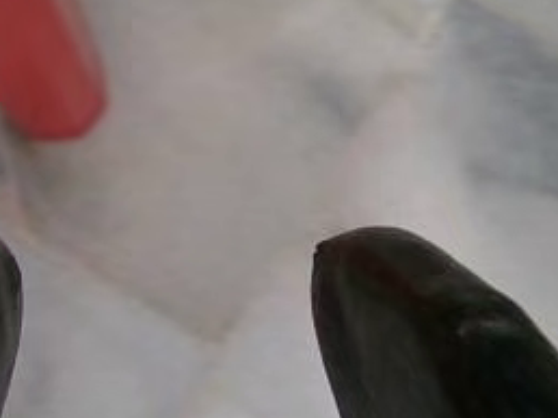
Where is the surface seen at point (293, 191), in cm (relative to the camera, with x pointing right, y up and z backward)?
(0.8, 1.3, -68.3)

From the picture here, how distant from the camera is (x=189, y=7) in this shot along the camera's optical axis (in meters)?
0.692

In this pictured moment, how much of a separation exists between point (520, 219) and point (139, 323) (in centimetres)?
30.4

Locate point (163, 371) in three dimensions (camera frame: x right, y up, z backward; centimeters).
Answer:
(-8.8, -12.2, -64.9)

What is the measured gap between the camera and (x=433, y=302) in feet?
0.264

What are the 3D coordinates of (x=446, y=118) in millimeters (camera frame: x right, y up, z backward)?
(127, 71, -711)

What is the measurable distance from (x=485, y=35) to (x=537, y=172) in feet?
0.380

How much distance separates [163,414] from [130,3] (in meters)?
0.322

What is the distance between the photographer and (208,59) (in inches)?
27.08

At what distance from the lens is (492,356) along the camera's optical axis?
72 mm

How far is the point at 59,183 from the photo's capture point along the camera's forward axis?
2.153ft

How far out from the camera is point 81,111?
0.623m

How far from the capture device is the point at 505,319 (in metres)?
0.077

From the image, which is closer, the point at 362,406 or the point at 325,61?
the point at 362,406

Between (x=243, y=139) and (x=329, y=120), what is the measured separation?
0.070 m

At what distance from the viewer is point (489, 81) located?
2.368ft

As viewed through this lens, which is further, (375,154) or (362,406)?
(375,154)

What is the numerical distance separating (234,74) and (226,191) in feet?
0.308

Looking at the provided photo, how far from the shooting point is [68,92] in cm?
58.0

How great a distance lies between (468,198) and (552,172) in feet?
0.230

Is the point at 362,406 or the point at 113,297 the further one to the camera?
the point at 113,297
